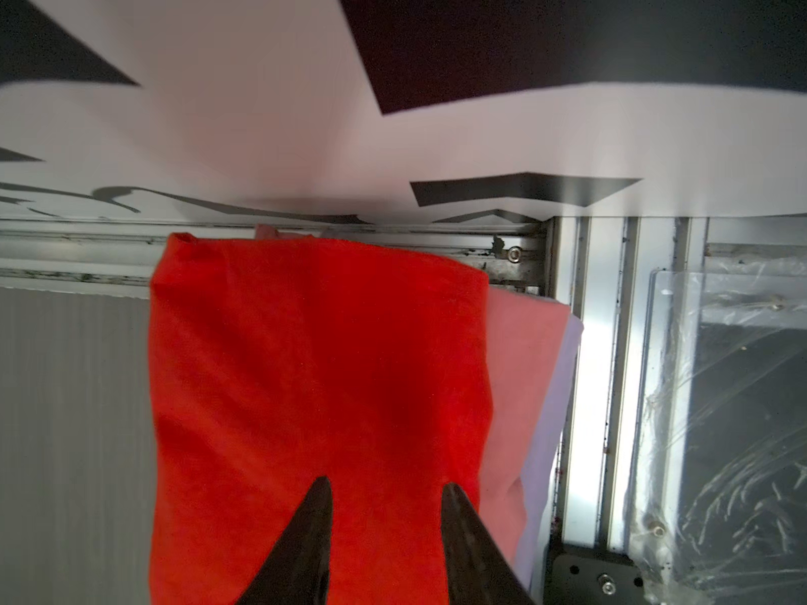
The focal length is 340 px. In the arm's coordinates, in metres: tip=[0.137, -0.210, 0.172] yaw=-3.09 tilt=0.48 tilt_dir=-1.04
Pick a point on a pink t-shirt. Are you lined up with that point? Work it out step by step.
Pink t-shirt: at (520, 356)
Going straight down, the gripper lands at: (437, 366)
Error right in the picture ≈ 0.052 m
Error up in the picture ≈ 0.017 m
Picture right, in the arm's axes = (cos(yaw), sin(yaw)) = (cos(-3.09), sin(-3.09)) = (-0.999, -0.052)
Picture up, in the arm's axes = (-sin(yaw), cos(yaw)) = (0.052, -0.999)
Move = error right * picture right + error up * picture up = 0.052 * (-0.999, -0.052) + 0.017 * (0.052, -0.999) = (-0.051, -0.020) m
Goal = tip + move = (0.137, -0.210) + (-0.051, -0.020) = (0.086, -0.230) m
Distance to move = sqrt((-0.051)^2 + (-0.020)^2) = 0.055 m
Lined up (within 0.02 m)? 0.055 >= 0.02, so no
